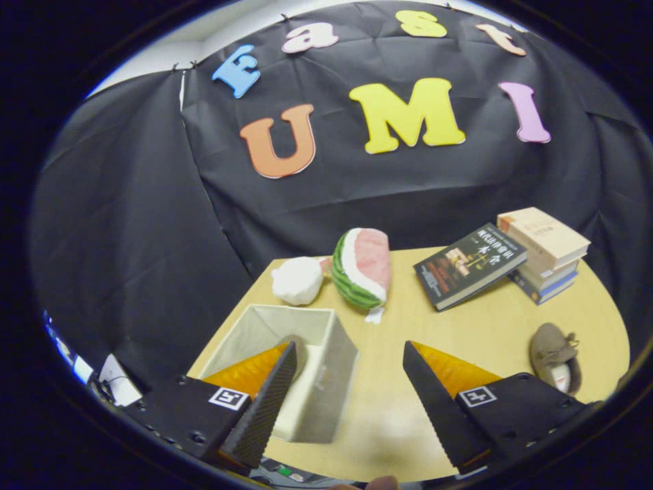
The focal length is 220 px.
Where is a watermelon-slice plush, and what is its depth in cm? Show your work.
Location: (360, 259)
Edges: (332, 268), (390, 268)
Apparent size = 390 − 332 = 58 px
Physical size ≈ 13.9 cm
Distance from the camera = focal length × physical size / apparent size = 220 × 13.9 / 58 = 52.7 cm
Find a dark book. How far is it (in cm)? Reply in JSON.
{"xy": [460, 271], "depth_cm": 48.4}
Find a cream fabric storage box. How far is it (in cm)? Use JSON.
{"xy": [317, 393], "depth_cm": 22.9}
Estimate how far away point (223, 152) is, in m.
0.760
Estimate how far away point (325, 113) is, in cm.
63.7
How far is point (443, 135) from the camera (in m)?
0.602
